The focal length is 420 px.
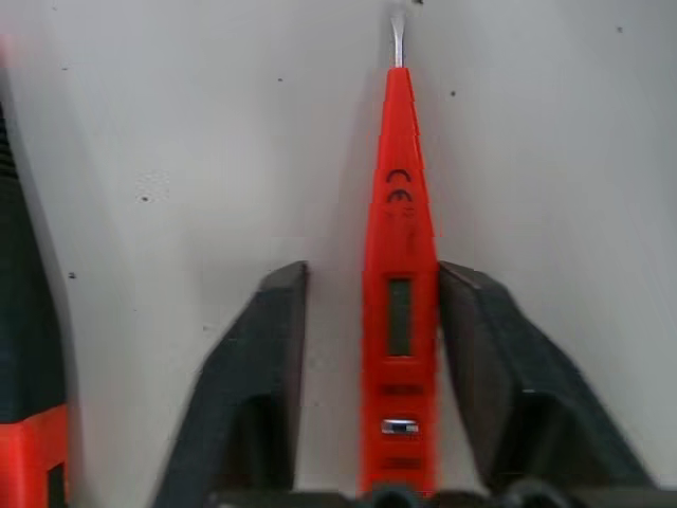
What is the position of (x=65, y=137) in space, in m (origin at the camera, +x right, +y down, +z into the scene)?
(-0.069, -0.030, 0.105)

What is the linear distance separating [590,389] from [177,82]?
11.0 centimetres

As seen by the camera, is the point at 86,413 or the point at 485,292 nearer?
the point at 485,292

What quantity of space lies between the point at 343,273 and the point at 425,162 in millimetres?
32

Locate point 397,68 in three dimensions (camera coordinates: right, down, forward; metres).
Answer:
(0.014, -0.044, 0.098)

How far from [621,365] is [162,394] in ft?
0.368

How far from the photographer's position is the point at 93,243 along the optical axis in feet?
0.342

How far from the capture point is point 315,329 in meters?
0.098

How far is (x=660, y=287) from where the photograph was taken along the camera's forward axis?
0.331 feet

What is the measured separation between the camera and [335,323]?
3.83 inches

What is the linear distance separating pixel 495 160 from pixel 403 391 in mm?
58

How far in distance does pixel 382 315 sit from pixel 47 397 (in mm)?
84

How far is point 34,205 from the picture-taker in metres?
0.105

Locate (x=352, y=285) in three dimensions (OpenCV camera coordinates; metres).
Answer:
(0.004, 0.007, 0.097)

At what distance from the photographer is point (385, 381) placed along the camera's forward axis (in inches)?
3.72

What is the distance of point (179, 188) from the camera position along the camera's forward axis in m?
0.104

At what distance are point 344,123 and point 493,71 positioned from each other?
3.9cm

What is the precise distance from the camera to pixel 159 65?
104mm

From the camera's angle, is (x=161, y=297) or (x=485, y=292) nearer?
(x=485, y=292)

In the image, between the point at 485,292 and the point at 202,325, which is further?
the point at 202,325

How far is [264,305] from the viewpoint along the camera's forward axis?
0.279 feet
